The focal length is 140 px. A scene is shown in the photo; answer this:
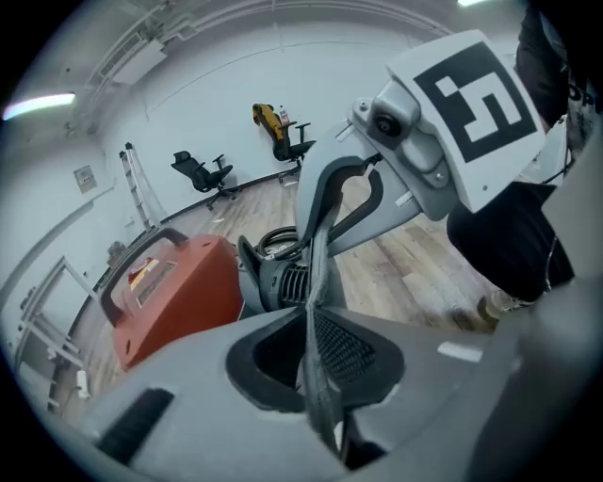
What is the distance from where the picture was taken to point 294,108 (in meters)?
1.802

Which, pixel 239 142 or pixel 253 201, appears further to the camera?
pixel 239 142

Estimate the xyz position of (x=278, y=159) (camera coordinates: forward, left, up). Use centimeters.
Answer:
(188.2, 39.8, 112.8)

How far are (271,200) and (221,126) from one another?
5.793 ft

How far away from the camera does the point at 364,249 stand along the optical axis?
68.2cm

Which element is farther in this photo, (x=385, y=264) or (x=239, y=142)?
(x=239, y=142)

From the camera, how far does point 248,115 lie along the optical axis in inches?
69.33

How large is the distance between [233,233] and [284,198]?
2.177ft

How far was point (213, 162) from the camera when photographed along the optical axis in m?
2.054

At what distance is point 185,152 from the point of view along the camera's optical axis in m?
1.769

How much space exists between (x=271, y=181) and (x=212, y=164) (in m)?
1.151

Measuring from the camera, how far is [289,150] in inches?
67.82

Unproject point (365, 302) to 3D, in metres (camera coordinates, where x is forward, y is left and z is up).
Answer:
(0.473, -0.217, -0.241)

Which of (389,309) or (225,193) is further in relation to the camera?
(225,193)

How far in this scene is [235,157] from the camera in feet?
6.961

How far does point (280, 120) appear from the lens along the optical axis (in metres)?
1.682

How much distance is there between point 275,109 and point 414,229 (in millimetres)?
2522

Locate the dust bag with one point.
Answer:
(319, 282)
